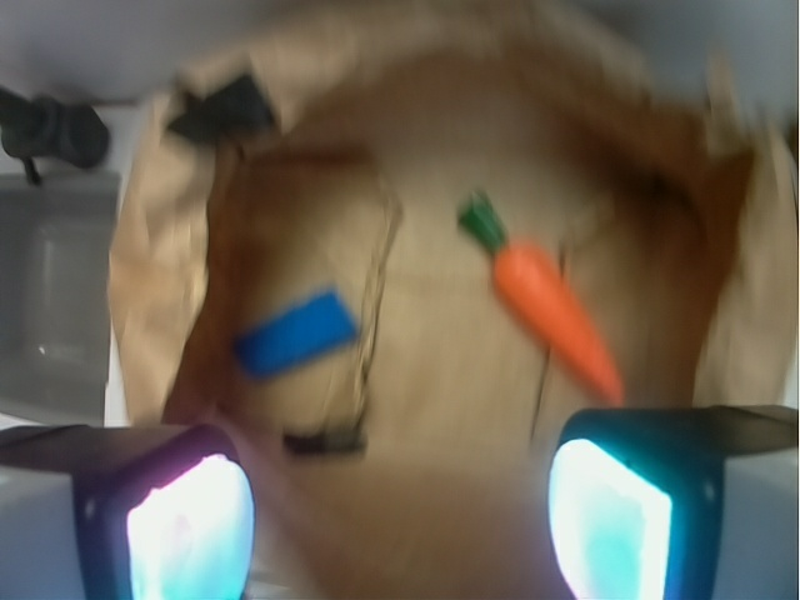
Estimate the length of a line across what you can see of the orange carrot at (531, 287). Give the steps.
Physical size ≈ 13.7 cm
Edges: (463, 204), (622, 397)
Apparent size = √((622 - 463)² + (397 - 204)²) = 250 px
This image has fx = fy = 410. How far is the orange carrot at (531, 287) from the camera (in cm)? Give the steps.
Distance = focal length × physical size / apparent size = 410 × 13.7 / 250 = 22.5 cm
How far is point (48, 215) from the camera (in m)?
0.28
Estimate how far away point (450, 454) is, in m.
0.24
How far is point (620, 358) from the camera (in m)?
0.22
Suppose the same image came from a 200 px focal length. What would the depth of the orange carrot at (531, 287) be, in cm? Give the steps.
Distance = focal length × physical size / apparent size = 200 × 13.7 / 250 = 11.0 cm
